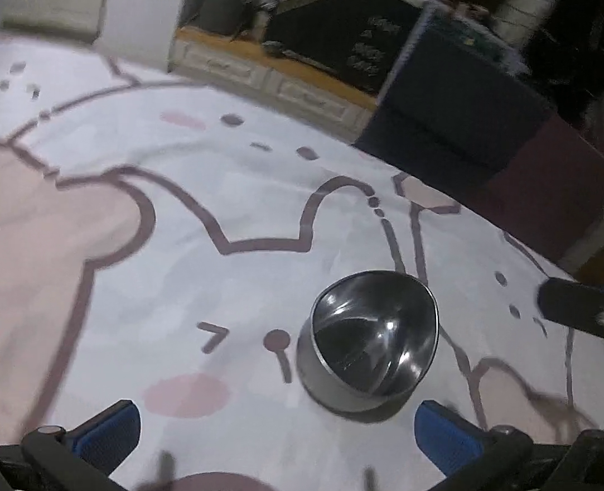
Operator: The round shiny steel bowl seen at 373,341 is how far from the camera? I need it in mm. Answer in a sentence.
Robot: The depth of the round shiny steel bowl seen at 373,341 is 305 millimetres.
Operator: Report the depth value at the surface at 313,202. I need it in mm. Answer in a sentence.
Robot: From where the picture was taken, the surface at 313,202 is about 395 millimetres away.
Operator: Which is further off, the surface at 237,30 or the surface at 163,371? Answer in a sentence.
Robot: Out of the surface at 237,30 and the surface at 163,371, the one further from the camera is the surface at 237,30.
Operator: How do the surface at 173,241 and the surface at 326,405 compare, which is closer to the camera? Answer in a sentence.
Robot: For the surface at 173,241 versus the surface at 326,405, closer to the camera is the surface at 326,405.
